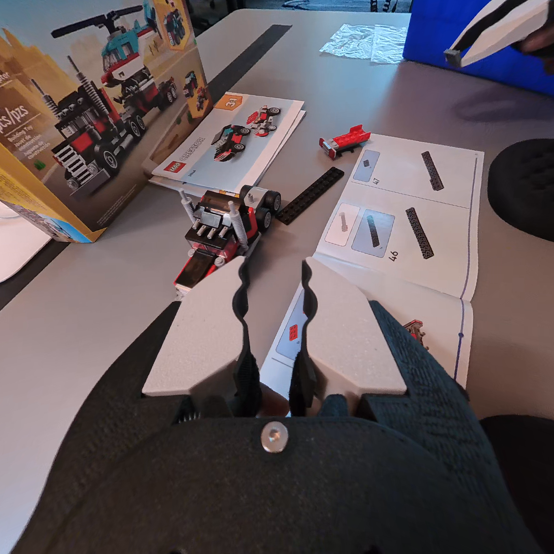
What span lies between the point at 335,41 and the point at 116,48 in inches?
16.40

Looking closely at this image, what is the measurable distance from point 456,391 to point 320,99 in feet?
1.317

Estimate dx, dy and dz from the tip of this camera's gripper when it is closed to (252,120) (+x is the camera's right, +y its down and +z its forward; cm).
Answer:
(-3.3, -20.8, 17.9)

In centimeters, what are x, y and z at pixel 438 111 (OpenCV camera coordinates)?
(21.0, -21.5, 30.3)

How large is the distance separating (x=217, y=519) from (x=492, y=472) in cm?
5.4

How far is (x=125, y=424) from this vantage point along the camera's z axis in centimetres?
5.5

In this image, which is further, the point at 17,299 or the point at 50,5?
the point at 17,299

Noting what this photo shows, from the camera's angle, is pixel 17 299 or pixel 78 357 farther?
pixel 17 299

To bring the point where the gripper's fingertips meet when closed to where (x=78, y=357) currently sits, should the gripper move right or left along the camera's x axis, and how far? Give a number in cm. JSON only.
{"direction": "left", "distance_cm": 15.4}

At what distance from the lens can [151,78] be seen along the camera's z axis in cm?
24.3

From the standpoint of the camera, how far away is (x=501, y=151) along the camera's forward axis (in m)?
0.258

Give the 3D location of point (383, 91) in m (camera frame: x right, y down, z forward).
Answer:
(0.155, -0.269, 0.338)

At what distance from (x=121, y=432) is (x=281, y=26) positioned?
2.380 ft

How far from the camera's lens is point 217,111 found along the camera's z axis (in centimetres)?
33.9

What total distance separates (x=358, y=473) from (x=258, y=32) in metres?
0.713

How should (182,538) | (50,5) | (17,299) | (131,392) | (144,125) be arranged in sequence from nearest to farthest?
(182,538)
(131,392)
(50,5)
(17,299)
(144,125)

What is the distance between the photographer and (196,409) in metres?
0.064

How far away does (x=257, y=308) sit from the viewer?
0.191 metres

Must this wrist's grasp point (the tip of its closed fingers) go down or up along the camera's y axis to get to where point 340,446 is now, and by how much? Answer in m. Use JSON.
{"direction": "down", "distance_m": 0.044}

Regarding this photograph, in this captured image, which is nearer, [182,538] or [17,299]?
[182,538]

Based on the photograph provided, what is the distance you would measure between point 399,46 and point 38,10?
497 millimetres

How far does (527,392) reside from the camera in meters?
0.148

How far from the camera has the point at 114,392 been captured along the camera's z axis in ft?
0.202

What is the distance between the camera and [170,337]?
0.078 metres

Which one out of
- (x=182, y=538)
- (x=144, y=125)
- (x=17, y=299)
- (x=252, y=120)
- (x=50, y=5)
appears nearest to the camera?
(x=182, y=538)

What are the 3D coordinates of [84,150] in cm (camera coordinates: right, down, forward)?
(-17.1, -11.2, 20.6)

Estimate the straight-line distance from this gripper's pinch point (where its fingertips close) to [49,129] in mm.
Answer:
207
